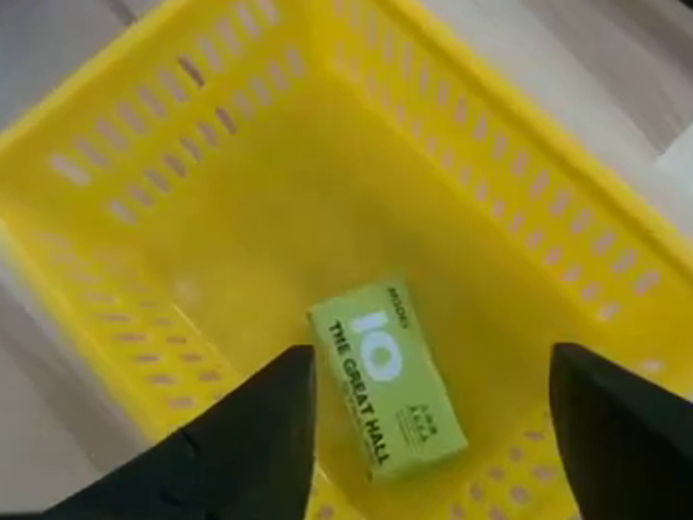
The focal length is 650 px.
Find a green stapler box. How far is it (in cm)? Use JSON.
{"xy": [391, 405], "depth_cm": 17.4}
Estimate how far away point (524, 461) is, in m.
0.164
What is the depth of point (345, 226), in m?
0.206
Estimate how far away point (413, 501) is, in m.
0.183
